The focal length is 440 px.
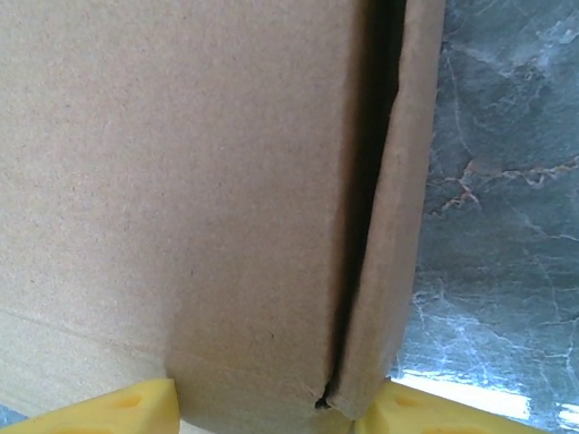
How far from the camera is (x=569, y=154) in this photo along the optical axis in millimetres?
100

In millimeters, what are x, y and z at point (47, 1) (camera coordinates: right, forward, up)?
(-52, 93, 46)

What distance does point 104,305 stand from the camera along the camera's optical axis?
10.1cm

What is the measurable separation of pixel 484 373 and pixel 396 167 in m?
0.073

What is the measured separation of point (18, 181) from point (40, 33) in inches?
1.42

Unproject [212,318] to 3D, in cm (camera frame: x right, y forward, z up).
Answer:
(-1.5, 8.6, -2.0)

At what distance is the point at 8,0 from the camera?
0.098 meters

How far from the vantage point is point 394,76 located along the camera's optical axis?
75 millimetres

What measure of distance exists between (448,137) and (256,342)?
2.64 inches

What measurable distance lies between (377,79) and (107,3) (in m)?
0.056

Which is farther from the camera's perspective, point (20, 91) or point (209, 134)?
point (20, 91)

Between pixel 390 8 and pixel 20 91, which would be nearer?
pixel 390 8

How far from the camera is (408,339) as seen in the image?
123mm

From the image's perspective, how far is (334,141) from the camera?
0.071 metres

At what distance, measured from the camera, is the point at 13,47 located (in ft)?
0.328

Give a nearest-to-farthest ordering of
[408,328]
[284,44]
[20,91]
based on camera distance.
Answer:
[284,44]
[20,91]
[408,328]

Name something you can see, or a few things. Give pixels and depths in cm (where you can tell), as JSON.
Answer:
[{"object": "side wall", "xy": [409, 188]}, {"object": "box", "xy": [126, 167], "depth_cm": 9.1}]

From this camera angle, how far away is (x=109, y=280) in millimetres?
98
